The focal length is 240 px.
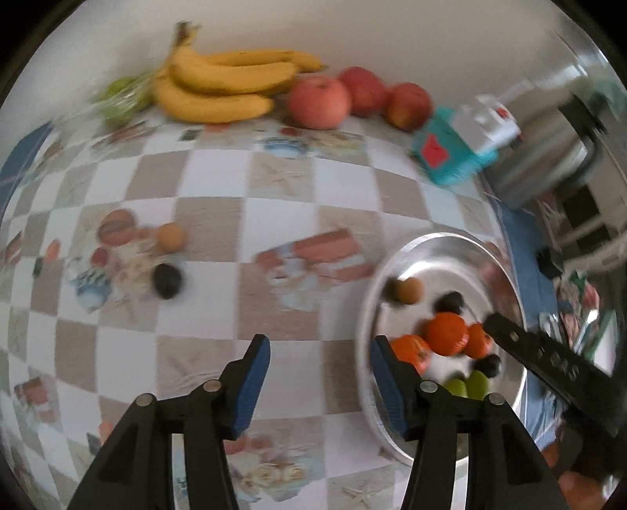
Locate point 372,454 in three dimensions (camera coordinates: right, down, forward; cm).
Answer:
(4.9, 15.6, 16.6)

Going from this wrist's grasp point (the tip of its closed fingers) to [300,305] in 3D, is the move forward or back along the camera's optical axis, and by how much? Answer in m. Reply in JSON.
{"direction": "forward", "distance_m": 0.062}

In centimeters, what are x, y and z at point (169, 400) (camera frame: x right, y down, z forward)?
(-5.5, 4.7, 6.9)

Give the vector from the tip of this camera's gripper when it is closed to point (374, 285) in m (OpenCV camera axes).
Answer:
(0.043, -0.028, 0.046)

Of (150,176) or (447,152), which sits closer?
(150,176)

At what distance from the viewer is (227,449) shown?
0.469 ft

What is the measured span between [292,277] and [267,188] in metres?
0.091

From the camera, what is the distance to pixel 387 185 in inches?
9.95

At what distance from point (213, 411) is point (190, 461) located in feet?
0.072

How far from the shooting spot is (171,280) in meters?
0.155

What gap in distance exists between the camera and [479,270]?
236mm

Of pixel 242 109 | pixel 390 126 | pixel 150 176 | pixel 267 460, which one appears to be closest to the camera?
pixel 267 460

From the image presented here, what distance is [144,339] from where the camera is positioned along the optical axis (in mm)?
154

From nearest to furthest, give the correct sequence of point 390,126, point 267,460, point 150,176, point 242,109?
point 267,460 → point 150,176 → point 242,109 → point 390,126

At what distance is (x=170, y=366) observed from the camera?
0.503 feet

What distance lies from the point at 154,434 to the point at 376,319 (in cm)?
17.8

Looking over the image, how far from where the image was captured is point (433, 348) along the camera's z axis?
0.191m

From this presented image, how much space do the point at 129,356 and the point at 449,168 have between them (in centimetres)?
39.1

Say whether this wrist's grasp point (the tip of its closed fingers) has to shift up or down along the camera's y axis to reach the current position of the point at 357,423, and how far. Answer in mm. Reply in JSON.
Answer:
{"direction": "down", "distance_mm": 88}

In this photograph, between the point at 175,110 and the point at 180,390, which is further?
the point at 175,110

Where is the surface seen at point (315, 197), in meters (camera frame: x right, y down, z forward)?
(-0.002, -0.076, 0.224)

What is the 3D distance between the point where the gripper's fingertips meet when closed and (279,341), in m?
0.060

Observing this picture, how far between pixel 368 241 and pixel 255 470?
229 mm

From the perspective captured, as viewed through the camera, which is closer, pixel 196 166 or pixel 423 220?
pixel 196 166

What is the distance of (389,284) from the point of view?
20.2 centimetres

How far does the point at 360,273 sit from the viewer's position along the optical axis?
8.38 inches

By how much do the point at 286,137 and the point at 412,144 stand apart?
0.619ft
